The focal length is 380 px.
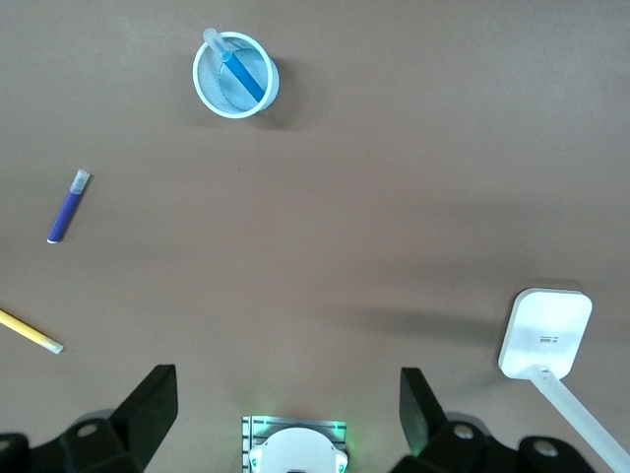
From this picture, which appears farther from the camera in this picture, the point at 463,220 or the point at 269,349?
the point at 269,349

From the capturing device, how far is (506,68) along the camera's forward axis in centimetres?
50.4

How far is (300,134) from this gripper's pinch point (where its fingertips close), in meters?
0.426

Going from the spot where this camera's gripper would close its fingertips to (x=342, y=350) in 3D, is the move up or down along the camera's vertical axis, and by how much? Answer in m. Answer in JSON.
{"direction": "down", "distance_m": 0.134}

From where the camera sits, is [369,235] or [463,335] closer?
[369,235]

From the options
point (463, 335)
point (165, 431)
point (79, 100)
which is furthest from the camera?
point (463, 335)

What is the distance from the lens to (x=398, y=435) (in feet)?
2.359

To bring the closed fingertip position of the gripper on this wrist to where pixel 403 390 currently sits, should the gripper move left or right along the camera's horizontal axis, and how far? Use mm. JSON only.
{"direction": "right", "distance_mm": 43}

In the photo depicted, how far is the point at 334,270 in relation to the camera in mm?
607

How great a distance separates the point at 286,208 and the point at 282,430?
430mm

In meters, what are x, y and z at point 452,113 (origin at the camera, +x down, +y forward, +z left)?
(-0.172, 0.524, -0.187)

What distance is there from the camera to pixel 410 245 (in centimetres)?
59.1

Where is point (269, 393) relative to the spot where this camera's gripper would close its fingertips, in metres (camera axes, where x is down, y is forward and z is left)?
(0.223, 0.527, 0.077)

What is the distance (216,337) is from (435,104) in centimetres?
50.5

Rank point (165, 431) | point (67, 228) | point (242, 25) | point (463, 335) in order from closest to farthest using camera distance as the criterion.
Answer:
point (165, 431)
point (242, 25)
point (67, 228)
point (463, 335)

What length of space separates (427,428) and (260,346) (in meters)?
0.574

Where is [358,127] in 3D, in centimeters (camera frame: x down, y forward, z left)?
(-15.4, 53.3, -5.8)

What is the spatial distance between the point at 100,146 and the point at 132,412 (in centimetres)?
53.4

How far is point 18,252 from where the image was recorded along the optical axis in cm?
60.4

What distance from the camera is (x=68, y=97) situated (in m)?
0.524

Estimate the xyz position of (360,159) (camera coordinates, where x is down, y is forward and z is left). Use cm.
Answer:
(-11.3, 54.8, -6.2)

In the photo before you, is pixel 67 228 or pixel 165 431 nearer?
pixel 165 431

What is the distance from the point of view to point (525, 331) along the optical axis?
2.032 ft

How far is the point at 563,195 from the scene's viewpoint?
22.08 inches

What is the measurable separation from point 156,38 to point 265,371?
54.4 cm

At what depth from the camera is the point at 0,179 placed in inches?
22.22

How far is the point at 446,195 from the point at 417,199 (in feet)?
0.139
